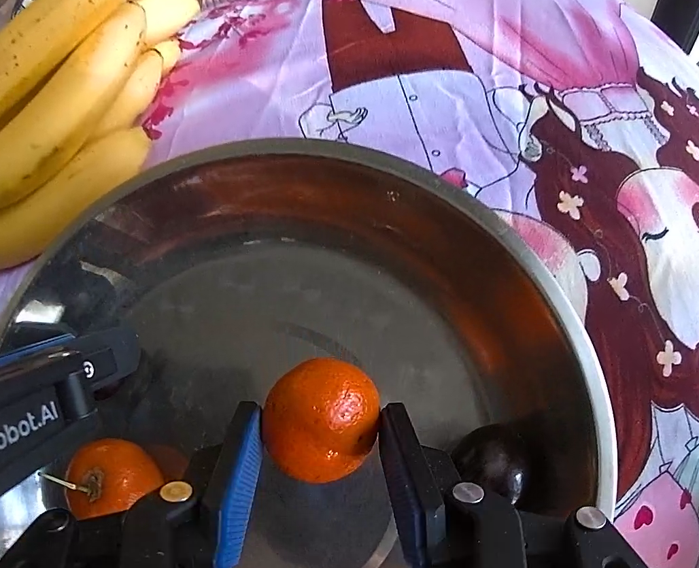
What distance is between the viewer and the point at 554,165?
167 mm

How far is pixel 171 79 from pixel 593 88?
0.253 meters

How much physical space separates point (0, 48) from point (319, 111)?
0.164m

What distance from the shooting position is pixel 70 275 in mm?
142

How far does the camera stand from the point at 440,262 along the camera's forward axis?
5.56 inches

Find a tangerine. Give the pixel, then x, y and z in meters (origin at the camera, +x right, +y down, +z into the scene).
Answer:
(323, 408), at (-0.007, 0.033, 0.107)

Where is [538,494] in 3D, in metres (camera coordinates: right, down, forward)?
(0.061, 0.065, 0.110)

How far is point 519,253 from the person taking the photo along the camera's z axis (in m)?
0.121

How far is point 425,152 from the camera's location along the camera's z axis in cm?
17.7

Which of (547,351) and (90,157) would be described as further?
(90,157)

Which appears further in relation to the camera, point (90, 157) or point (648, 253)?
point (90, 157)

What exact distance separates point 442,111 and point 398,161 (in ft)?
0.240

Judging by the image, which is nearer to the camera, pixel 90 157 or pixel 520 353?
pixel 520 353

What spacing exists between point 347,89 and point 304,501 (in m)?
0.189

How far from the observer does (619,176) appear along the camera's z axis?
162 mm

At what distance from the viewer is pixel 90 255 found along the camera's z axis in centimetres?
14.5

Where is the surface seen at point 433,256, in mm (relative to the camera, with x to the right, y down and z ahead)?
(29, -9, 142)

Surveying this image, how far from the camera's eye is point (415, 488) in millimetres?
77
